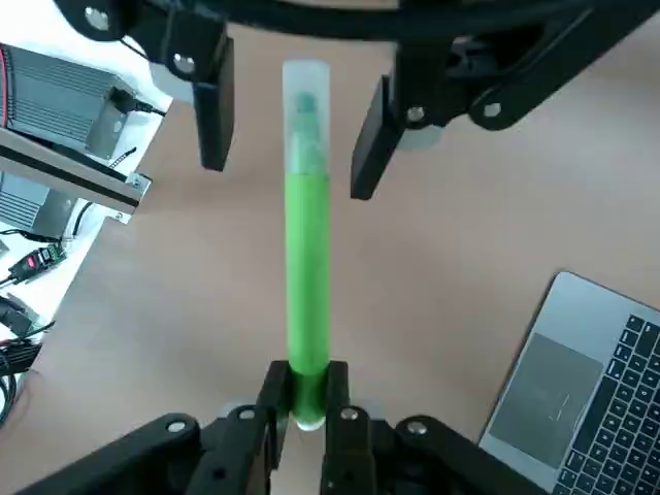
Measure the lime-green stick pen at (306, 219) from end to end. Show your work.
Real size: about 12.7 cm
Edge pixels: (305, 61), (308, 429)
Size in the image = sqrt((308 - 305)^2 + (429 - 61)^2) = 368 px
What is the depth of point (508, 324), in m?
0.496
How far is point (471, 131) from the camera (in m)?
0.531
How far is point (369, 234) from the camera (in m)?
0.537
